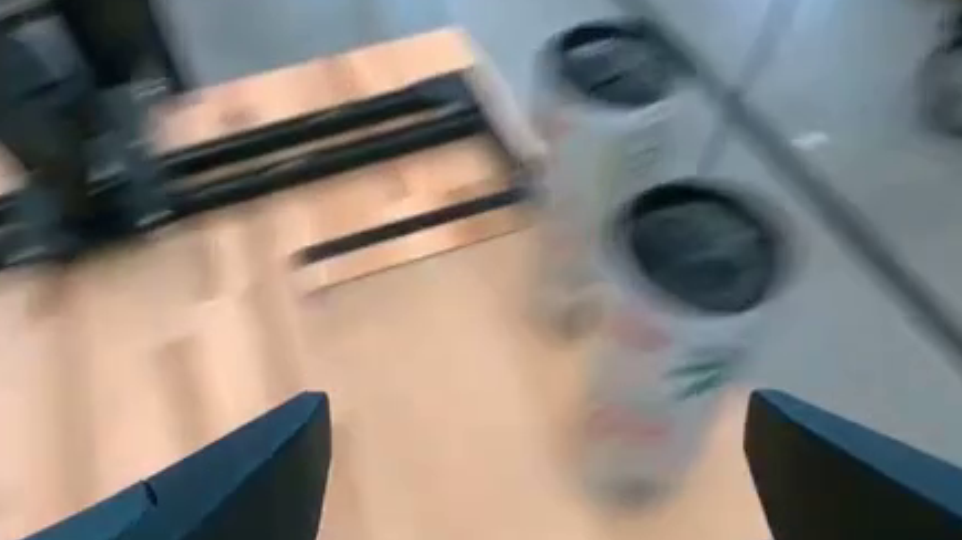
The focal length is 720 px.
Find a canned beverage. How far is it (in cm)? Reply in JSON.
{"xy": [693, 244], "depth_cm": 22.8}
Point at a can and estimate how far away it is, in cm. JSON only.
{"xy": [609, 105], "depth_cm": 27.2}
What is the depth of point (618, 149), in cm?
27.6
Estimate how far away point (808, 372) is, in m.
1.503
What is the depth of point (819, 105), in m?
2.051
